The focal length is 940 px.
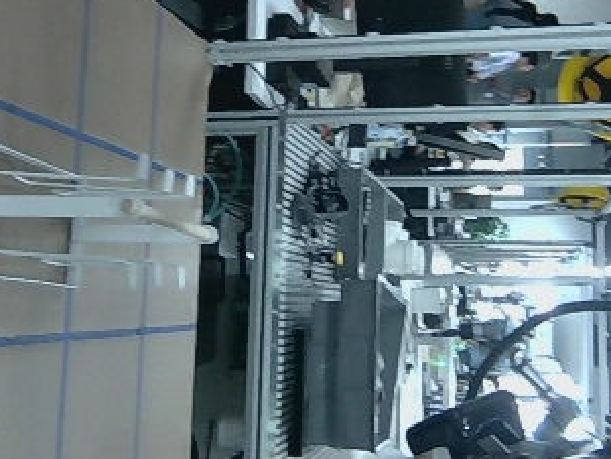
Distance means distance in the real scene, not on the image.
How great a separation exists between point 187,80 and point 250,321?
2.662 feet

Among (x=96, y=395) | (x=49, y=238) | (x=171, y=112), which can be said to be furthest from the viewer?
(x=171, y=112)

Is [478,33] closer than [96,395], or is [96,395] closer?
[96,395]

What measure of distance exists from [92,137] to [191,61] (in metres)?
0.404

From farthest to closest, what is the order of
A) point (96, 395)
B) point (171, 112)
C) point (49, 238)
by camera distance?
point (171, 112) > point (96, 395) > point (49, 238)

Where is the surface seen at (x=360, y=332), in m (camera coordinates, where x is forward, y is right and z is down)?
(2.390, 0.137, 0.256)

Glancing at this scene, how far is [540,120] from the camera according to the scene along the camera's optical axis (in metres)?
2.155

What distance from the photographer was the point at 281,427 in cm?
226.8

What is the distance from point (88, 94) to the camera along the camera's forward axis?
44.85 inches

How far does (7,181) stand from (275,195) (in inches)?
48.92

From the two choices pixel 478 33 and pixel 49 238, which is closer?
pixel 49 238

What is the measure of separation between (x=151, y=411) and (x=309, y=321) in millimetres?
1064

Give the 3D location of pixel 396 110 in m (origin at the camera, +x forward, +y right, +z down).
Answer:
(2.204, 0.215, -0.280)

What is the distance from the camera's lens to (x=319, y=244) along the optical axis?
8.196ft

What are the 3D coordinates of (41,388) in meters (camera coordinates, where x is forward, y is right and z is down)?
(1.053, -0.293, 0.176)

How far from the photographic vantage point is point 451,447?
0.508 metres

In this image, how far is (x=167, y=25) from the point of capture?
140.2 centimetres

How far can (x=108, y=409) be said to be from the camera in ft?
4.037

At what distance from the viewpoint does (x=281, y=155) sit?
7.233ft

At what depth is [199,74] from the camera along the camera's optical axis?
155.6cm

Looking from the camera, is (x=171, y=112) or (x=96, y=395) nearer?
(x=96, y=395)

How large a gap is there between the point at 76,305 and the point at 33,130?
0.754ft

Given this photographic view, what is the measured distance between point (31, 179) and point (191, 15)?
1.913 ft
